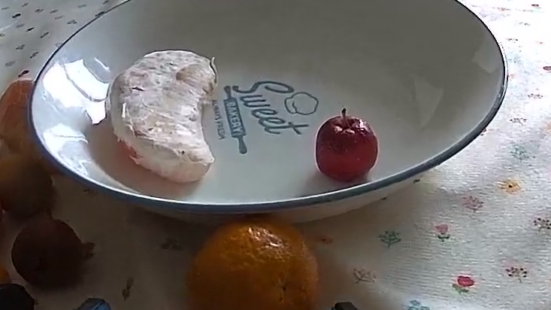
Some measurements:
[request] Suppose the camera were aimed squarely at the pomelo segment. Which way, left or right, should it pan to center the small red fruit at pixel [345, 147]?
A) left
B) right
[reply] B) right
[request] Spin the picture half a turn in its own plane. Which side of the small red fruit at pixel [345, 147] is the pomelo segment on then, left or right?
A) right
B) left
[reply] A) right
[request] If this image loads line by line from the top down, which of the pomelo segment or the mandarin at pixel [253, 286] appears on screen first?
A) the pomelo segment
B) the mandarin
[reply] A) the pomelo segment
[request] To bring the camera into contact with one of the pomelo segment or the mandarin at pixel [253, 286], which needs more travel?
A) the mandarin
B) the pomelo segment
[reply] B) the pomelo segment
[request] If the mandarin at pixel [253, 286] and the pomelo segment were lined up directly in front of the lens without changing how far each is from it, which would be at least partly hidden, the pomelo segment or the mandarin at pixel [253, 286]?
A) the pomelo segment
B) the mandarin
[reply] A) the pomelo segment
